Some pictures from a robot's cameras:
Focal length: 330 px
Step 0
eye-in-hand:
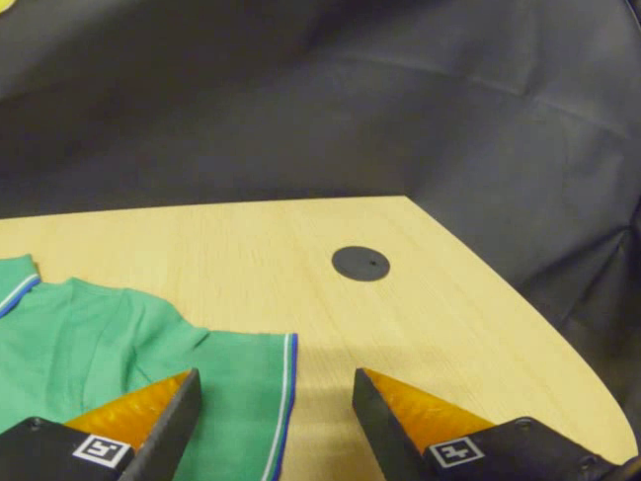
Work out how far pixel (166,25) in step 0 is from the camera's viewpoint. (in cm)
24.9 centimeters
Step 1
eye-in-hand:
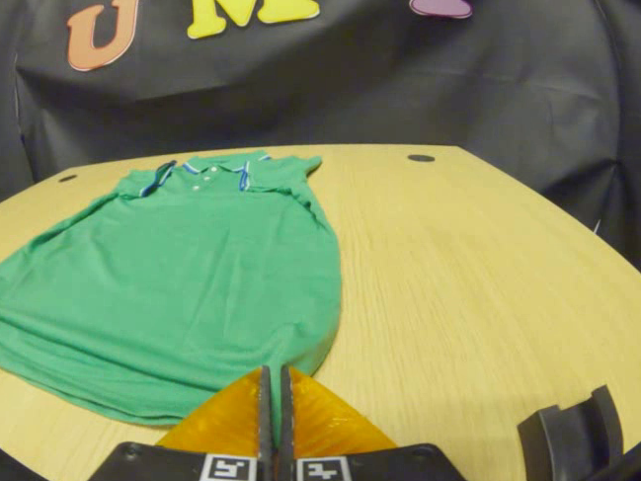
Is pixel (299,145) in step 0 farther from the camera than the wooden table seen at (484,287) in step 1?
yes
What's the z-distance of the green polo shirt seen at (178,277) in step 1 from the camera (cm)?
25.7 centimeters
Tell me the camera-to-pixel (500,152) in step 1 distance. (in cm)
71.0 centimeters
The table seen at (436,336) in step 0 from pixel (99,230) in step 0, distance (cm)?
35.6 centimeters
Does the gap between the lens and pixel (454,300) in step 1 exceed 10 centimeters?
yes
